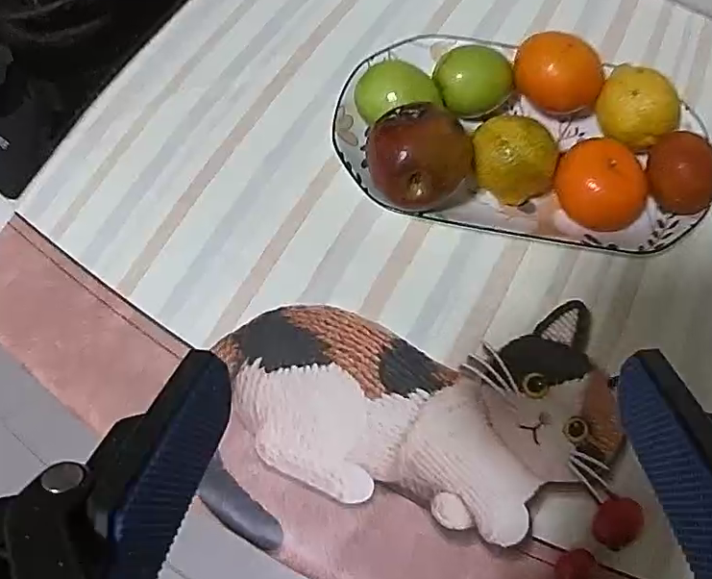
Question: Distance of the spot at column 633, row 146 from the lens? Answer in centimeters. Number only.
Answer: 35.8

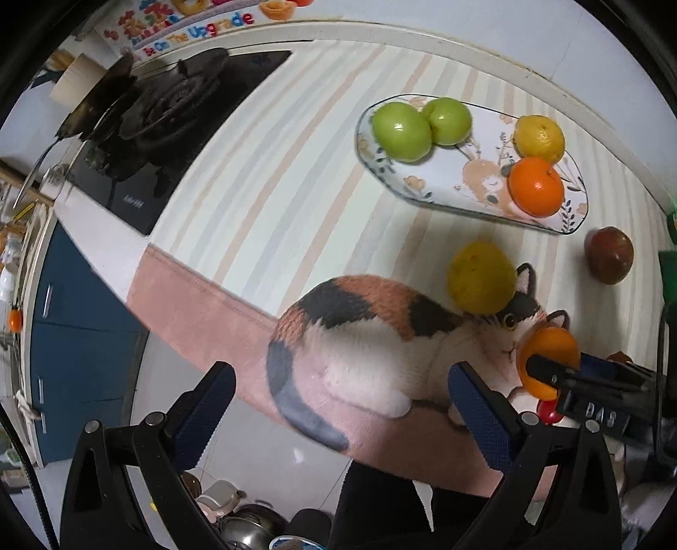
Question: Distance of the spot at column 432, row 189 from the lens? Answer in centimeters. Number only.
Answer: 22.1

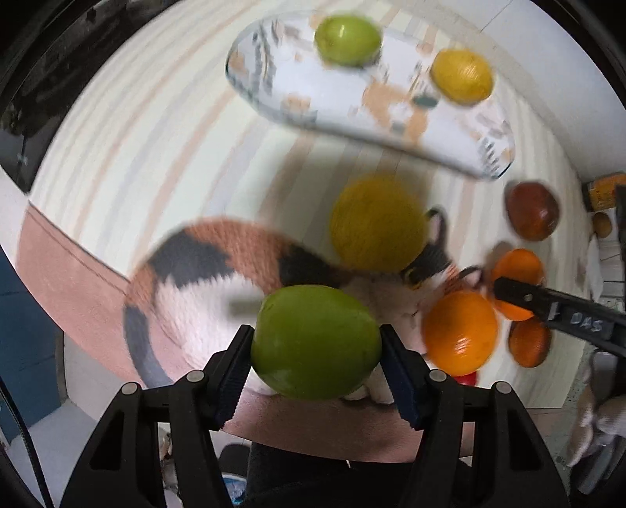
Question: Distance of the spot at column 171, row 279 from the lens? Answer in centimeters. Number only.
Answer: 14.3

